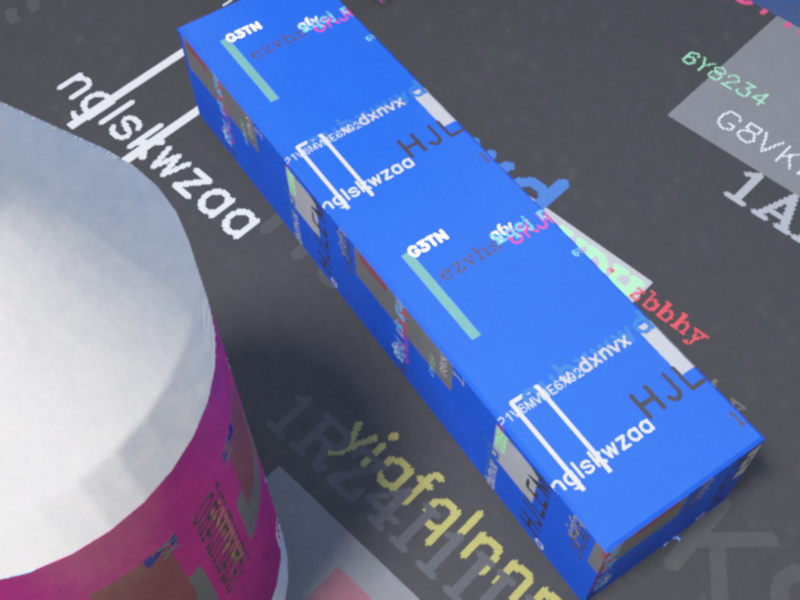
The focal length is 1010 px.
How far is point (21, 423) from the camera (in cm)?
11.7
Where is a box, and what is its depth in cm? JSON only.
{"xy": [470, 288], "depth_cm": 23.5}
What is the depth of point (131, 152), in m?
0.307
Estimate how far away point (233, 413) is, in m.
0.166
